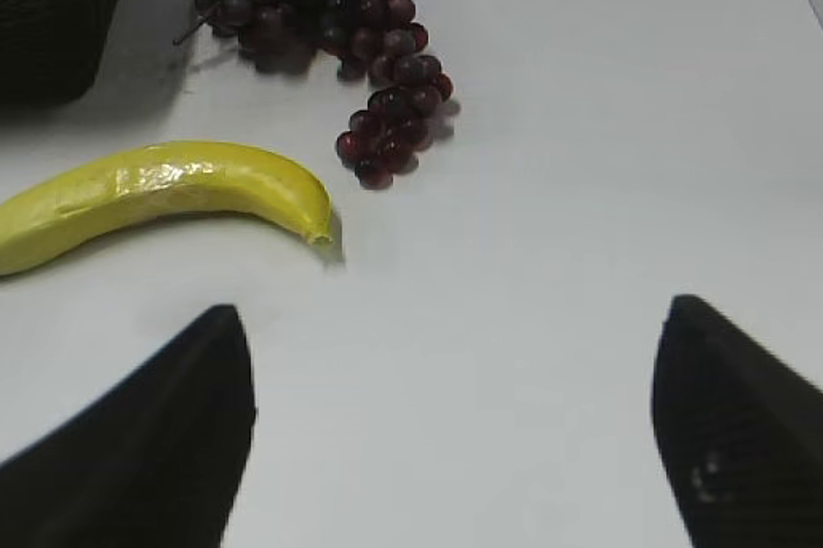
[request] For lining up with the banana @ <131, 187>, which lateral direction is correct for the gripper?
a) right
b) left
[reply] b
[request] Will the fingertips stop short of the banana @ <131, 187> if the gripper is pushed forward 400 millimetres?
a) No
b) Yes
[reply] a
